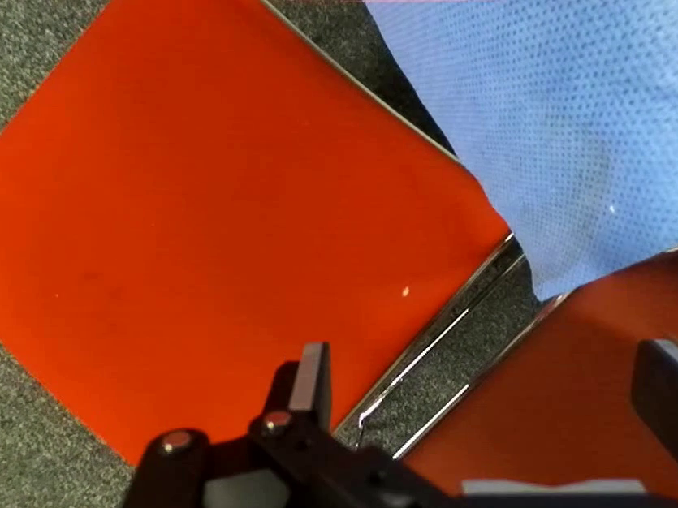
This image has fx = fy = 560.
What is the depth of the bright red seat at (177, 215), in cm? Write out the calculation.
Physical span ≈ 42.1 cm
Endpoints: (34, 94), (373, 381)
Span in the image = √((373 − 34)² + (381 − 94)²) = 444 px
Depth = focal length × physical span / span in the image = 560 × 42.1 / 444 = 53.1 cm
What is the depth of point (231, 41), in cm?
52.3
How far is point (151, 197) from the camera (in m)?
0.53
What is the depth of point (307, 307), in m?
0.51
